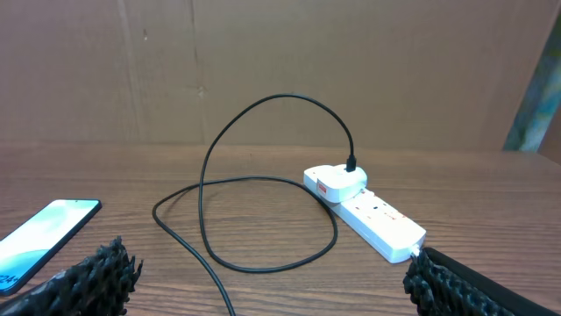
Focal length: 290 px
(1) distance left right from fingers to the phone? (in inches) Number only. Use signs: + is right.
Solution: -11.8
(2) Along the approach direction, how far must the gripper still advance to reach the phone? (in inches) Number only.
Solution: 7.5
